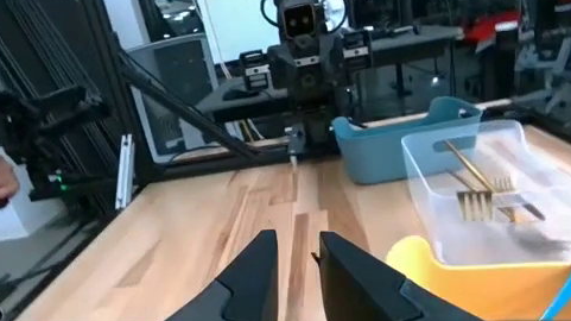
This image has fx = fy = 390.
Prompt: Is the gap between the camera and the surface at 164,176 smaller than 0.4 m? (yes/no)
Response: no

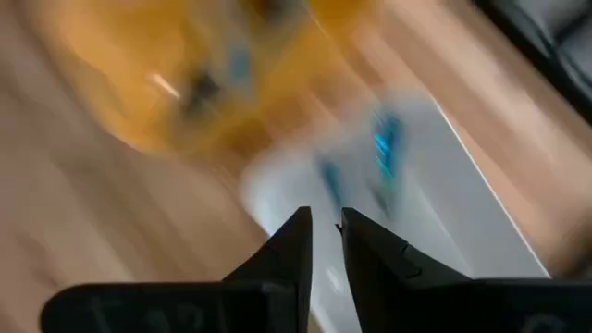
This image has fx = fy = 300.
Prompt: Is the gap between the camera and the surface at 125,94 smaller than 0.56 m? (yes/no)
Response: yes

